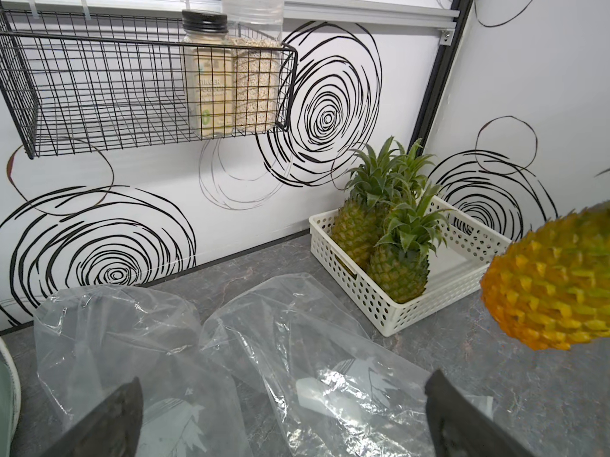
How far do the arm's fingertips sit from the yellow pineapple at (572, 286)?
Answer: 280 millimeters
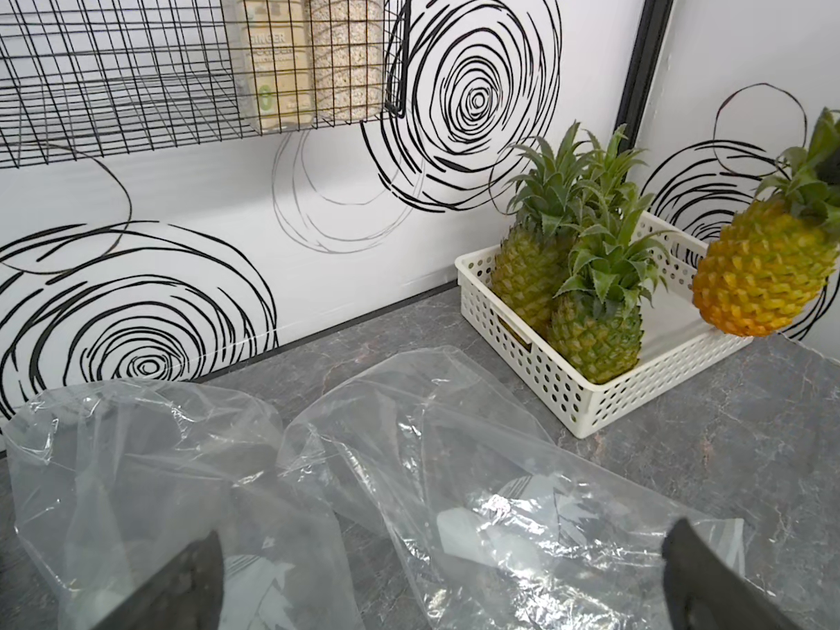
How far do the arm's fingertips sit from the yellow pineapple at (764, 268)?
Answer: 446 millimeters
